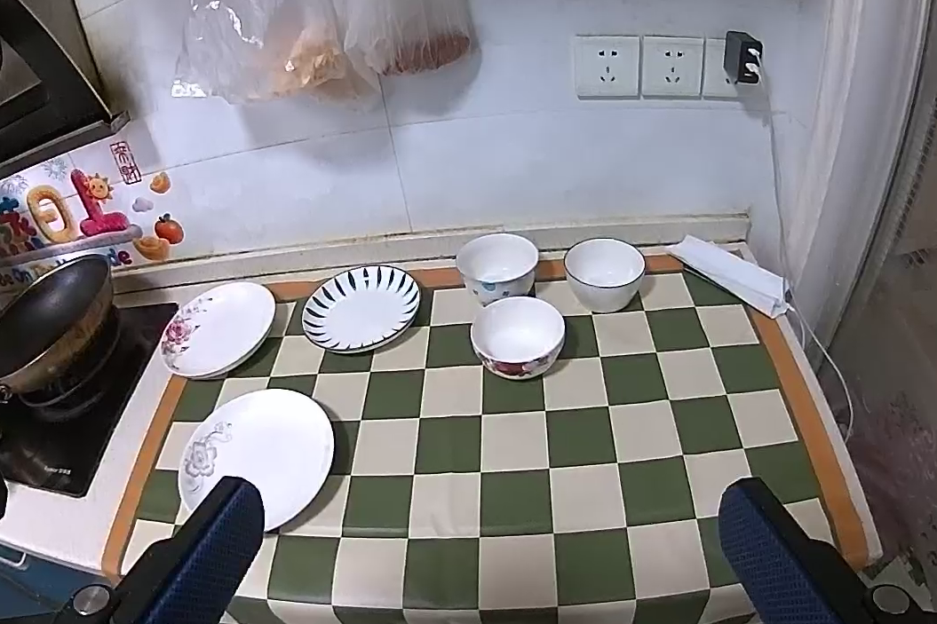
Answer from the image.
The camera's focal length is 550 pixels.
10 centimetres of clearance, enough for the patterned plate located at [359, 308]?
no
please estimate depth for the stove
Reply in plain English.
The distance between the camera and the stove comes out to 66.7 centimetres.
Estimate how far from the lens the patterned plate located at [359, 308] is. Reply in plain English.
Seen from the camera, the patterned plate located at [359, 308] lies at a depth of 82.2 centimetres.
